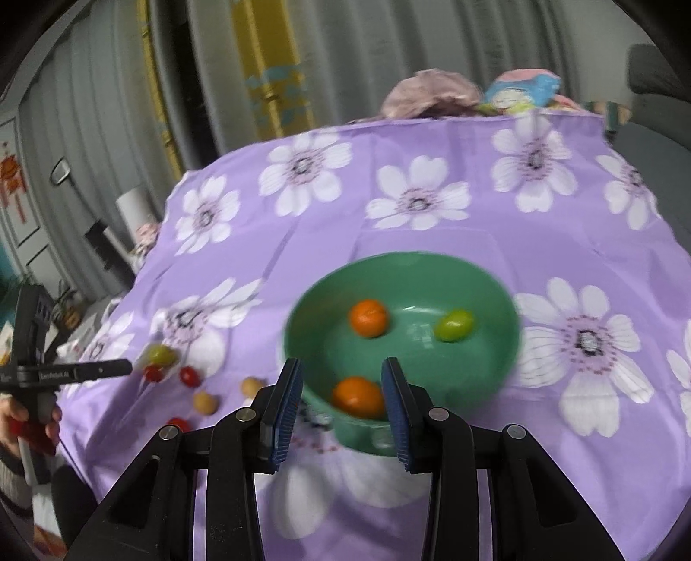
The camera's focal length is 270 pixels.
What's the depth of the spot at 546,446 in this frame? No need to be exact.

The distance between the lens and the spot at 546,446 is 15cm.

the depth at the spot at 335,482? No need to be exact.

From the viewpoint of this photo, the spot at 335,482 is 18cm away.

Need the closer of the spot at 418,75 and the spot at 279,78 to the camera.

Between the spot at 418,75 and the spot at 279,78, the one that comes first in depth is the spot at 418,75.

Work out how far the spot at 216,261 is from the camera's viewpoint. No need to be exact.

The depth of the spot at 216,261 is 56cm.

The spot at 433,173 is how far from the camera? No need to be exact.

The spot at 433,173 sits 55cm from the camera.

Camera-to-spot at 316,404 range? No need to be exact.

From the viewpoint of this photo, the spot at 316,404 is 16cm away.

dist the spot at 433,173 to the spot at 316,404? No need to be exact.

The direct distance between the spot at 433,173 and the spot at 316,404 works out to 57cm.

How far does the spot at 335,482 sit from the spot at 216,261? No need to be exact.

The distance separating the spot at 216,261 and the spot at 335,482 is roughly 53cm.

